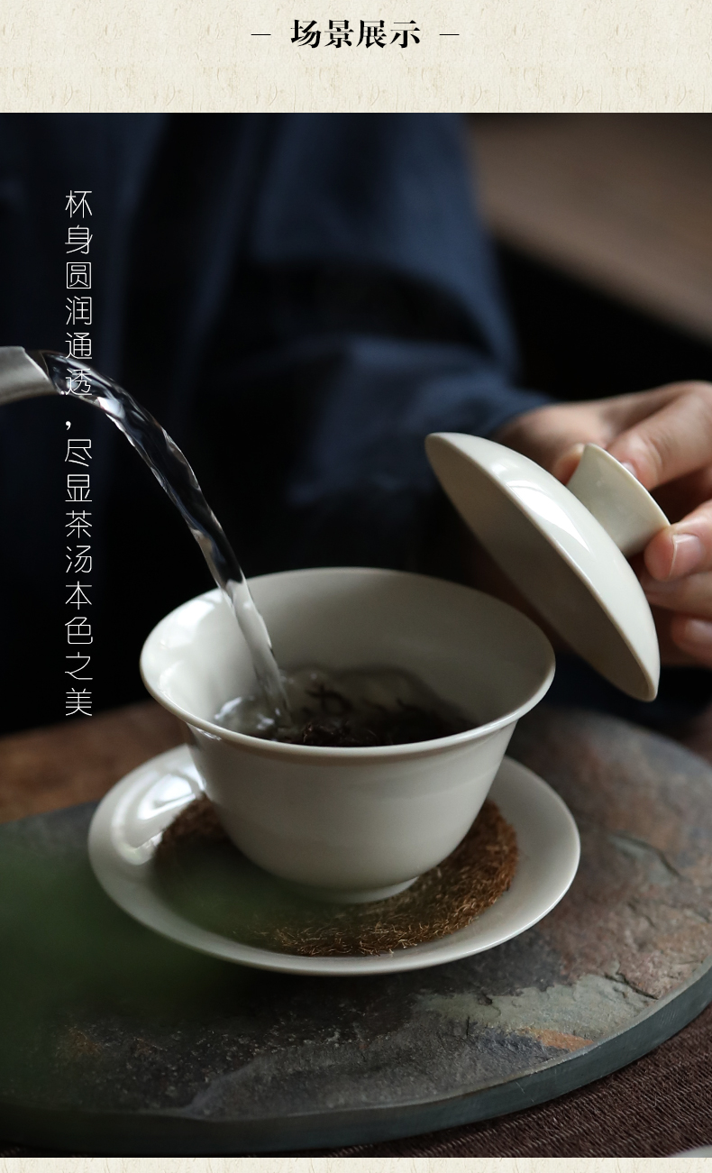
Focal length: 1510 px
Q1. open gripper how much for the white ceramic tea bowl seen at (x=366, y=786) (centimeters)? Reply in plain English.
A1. The real width of the white ceramic tea bowl seen at (x=366, y=786) is roughly 8.3 cm.

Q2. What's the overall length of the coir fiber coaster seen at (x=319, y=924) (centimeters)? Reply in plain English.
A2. Measured end to end, the coir fiber coaster seen at (x=319, y=924) is approximately 8.1 cm.

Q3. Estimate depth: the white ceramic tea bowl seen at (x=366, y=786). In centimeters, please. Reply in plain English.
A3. Seen from the camera, the white ceramic tea bowl seen at (x=366, y=786) lies at a depth of 32.1 cm.

